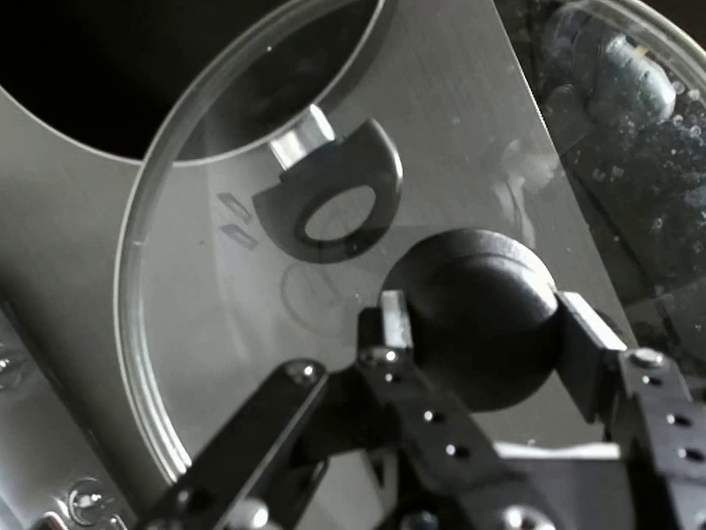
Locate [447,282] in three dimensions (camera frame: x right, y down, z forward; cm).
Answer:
(2.8, 0.5, 15.6)

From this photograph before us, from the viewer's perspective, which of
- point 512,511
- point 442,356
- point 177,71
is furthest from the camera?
point 177,71

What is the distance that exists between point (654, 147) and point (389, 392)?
6.21 inches

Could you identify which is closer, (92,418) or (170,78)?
(170,78)

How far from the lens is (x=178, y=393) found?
8.48 inches

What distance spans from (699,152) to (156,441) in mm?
231

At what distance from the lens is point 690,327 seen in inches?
8.00

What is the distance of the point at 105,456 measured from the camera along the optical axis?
1.570 feet

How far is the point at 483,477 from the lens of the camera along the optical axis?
81mm

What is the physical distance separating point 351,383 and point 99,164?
366mm

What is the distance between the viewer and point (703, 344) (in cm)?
20.2

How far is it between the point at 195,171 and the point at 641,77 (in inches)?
6.82

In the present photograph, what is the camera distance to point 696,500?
74 millimetres

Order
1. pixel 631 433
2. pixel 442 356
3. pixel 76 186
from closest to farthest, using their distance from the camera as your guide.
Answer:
1. pixel 631 433
2. pixel 442 356
3. pixel 76 186

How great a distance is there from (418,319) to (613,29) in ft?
0.445

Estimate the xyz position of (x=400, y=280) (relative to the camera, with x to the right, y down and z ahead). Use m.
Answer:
(0.015, 0.005, 0.166)

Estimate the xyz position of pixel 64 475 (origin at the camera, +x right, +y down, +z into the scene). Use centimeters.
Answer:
(-22.8, 16.7, 43.9)

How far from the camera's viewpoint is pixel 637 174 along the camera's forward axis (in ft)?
0.668

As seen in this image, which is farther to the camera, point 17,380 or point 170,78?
point 17,380

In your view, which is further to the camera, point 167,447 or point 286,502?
point 167,447

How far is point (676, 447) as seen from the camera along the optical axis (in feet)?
0.288

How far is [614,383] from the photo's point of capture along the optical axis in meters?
0.121

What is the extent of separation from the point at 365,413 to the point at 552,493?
4.4 cm
